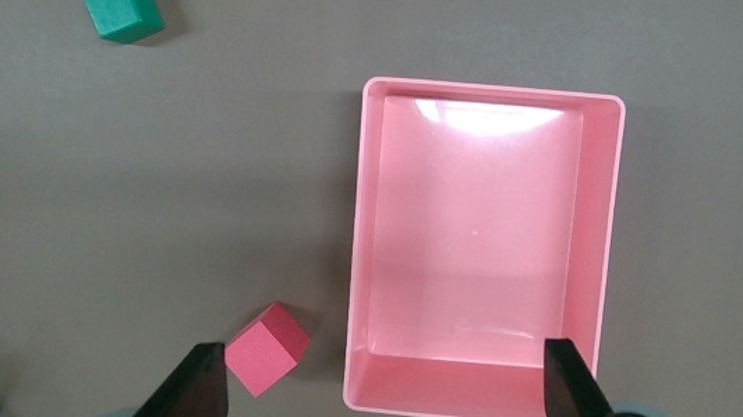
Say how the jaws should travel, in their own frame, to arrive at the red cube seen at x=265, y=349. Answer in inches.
The gripper should go 5.8 inches left, 7.4 inches down and 14.8 inches forward.
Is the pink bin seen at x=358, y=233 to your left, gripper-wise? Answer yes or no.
yes
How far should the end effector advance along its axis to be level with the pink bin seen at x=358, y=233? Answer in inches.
Approximately 13.5 inches.
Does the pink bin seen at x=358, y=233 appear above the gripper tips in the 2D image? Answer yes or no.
Yes.
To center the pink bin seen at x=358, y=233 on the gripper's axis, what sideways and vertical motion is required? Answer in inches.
The in-plane displacement from the gripper axis to the pink bin seen at x=358, y=233 amounts to 1.8 inches left and 2.2 inches down.
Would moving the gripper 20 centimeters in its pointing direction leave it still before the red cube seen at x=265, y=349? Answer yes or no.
yes
